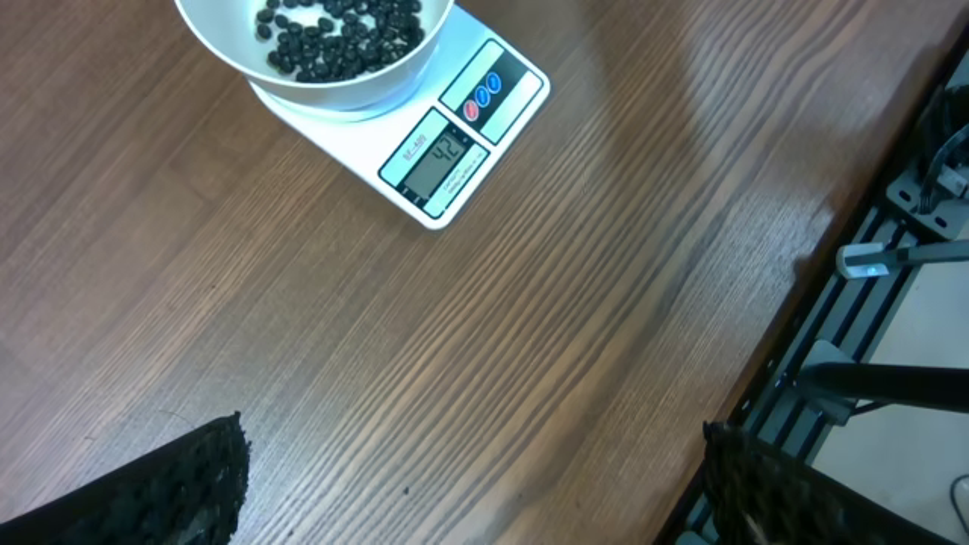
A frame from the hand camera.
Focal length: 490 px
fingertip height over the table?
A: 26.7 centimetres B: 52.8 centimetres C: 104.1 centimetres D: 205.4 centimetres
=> A: 26.7 centimetres
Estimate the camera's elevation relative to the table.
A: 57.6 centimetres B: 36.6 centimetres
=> B: 36.6 centimetres
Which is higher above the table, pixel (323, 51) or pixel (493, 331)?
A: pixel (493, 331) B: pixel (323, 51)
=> B: pixel (323, 51)
